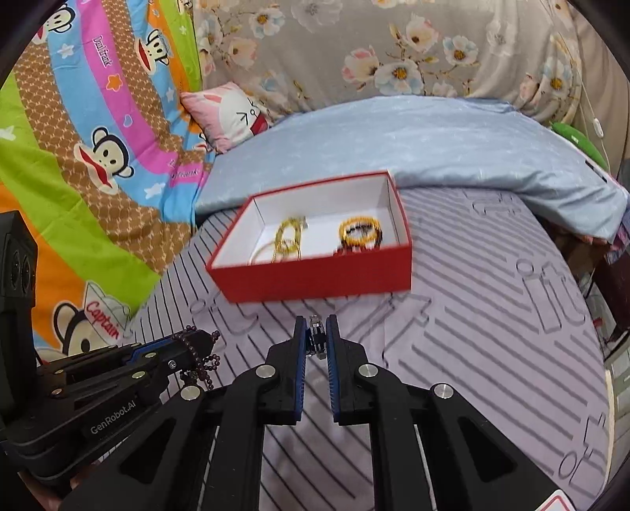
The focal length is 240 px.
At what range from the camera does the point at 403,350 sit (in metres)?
0.21

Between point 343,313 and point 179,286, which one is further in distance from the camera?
point 179,286

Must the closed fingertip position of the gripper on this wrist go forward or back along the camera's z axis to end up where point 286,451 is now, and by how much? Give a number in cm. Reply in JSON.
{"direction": "forward", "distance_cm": 3.4}

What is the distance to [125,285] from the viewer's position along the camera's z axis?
0.36 meters

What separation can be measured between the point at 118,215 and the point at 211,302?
13.96 inches

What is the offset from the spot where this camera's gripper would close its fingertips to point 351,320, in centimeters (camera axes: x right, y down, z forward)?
(3.5, 2.2, 12.0)

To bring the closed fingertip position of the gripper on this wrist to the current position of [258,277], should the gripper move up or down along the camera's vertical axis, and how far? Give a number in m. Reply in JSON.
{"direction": "up", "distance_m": 0.022}

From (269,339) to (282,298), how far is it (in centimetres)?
5.3

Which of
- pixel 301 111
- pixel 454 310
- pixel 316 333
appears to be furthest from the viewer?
pixel 301 111

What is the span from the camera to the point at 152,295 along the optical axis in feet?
1.20

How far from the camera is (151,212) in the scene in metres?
0.48

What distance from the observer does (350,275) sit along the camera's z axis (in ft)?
0.81

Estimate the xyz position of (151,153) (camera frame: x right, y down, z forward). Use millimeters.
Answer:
(-519, -349, 576)

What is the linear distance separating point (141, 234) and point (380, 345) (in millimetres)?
548

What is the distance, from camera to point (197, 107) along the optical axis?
77.3 cm

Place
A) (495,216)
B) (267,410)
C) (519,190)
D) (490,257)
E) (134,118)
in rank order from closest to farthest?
(267,410) → (490,257) → (495,216) → (519,190) → (134,118)

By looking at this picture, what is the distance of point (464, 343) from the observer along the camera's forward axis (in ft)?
0.63

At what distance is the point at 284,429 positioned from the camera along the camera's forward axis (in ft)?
0.59

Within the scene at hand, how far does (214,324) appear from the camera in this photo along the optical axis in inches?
11.41

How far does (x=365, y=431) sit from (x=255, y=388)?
0.15 m

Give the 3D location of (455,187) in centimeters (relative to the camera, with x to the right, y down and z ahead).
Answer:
(25.6, -14.2, 38.0)

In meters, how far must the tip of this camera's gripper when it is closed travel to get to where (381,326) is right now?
0.12

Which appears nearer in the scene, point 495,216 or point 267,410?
point 267,410

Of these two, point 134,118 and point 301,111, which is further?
point 301,111

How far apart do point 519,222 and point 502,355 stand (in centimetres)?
23.4

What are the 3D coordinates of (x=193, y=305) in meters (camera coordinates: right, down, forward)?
(-0.182, 0.061, 0.323)

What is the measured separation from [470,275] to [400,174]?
0.23 m
